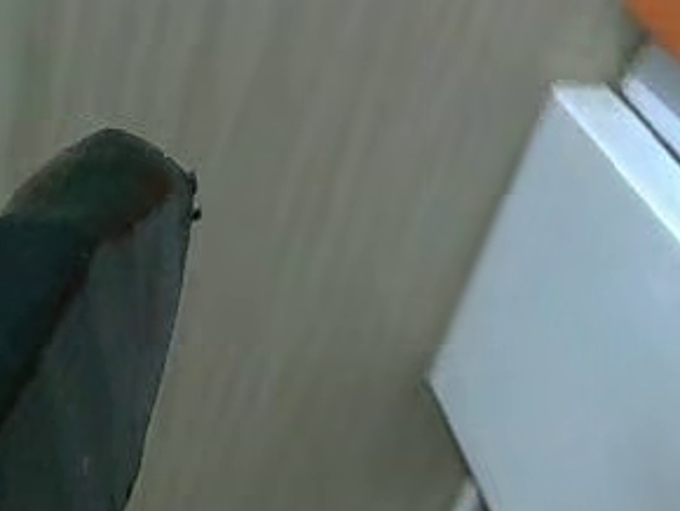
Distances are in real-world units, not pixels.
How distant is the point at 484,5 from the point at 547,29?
0.03 meters

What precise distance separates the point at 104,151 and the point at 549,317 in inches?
9.89

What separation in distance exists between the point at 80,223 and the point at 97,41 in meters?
0.19

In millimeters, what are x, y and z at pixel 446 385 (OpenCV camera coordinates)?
(44, 52, 388)

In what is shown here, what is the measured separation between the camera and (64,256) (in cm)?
7.1

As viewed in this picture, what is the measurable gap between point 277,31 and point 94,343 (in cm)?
20.7

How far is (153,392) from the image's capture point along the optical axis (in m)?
0.10

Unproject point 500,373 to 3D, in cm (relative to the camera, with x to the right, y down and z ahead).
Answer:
(5.9, 4.3, 35.1)

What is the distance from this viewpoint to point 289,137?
29.6 centimetres

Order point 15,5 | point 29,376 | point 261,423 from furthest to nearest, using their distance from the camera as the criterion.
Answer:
point 261,423
point 15,5
point 29,376

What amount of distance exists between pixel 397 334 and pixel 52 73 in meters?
0.17

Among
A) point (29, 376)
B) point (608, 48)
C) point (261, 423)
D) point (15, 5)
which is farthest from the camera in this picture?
point (261, 423)

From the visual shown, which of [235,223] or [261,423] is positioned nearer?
[235,223]

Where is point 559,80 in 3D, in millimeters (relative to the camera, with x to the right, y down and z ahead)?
(74, -59, 311)

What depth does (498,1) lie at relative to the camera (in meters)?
0.28

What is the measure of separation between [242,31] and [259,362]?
141mm

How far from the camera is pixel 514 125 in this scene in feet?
1.05

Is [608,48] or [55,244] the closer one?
[55,244]

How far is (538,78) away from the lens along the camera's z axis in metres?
0.31

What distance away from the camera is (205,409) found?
0.37 metres

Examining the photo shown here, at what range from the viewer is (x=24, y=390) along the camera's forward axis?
6.4 cm

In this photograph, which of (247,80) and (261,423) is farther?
(261,423)

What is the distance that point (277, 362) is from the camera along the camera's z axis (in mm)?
365
